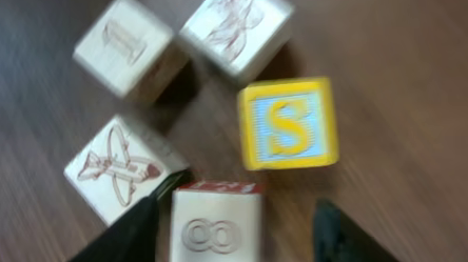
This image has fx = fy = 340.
Compared with the jaws, is the yellow-topped cube on the left or the right? Answer: Right
How far does the TCP still need to travel forward to reach the level of the yellow-topped cube? I need it in inches. Round it. Answer: ~1 in
